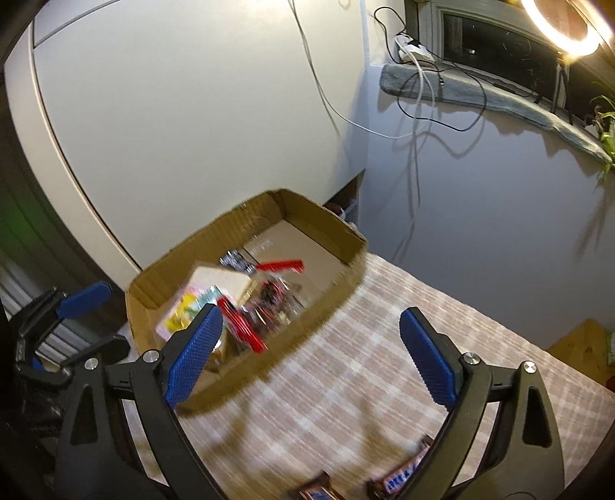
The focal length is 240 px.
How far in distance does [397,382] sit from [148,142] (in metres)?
0.383

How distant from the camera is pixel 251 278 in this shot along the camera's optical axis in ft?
0.923

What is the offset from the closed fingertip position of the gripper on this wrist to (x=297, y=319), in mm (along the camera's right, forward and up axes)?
(-11, 69, -30)

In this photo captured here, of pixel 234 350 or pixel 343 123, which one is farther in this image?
pixel 343 123

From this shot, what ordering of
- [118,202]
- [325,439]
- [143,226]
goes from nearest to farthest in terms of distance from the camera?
[325,439]
[118,202]
[143,226]

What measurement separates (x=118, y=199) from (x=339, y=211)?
2.022 feet

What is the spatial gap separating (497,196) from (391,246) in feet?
1.420

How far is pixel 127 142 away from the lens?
196 millimetres

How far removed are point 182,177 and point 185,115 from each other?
85 millimetres

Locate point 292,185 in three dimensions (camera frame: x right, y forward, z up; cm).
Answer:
(-3.4, 47.4, 11.8)

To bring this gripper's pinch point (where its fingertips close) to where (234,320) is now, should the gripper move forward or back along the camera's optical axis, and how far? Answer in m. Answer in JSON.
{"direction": "forward", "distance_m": 0.045}

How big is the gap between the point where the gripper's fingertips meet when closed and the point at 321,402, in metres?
0.132

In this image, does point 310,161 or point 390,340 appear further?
point 310,161

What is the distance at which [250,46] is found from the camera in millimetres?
249

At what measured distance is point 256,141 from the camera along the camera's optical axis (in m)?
0.353

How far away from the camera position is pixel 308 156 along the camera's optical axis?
1.546 feet

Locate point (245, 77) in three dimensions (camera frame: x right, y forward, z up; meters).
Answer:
(-0.092, 0.277, 0.241)

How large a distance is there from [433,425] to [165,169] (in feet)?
1.380

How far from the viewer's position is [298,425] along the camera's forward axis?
0.574 feet

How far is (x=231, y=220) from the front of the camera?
0.308 metres

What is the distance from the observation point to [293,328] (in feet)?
0.668

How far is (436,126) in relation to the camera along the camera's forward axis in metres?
0.462

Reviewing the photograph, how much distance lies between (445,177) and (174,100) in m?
0.607

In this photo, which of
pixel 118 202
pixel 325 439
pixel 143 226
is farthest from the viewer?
pixel 143 226

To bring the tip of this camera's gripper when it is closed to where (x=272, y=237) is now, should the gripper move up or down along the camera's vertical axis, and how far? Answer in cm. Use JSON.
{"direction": "up", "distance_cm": 4.5}

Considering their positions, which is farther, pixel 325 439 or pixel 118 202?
pixel 118 202

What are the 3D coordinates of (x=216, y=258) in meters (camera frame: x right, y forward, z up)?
(-0.128, 0.312, -0.022)
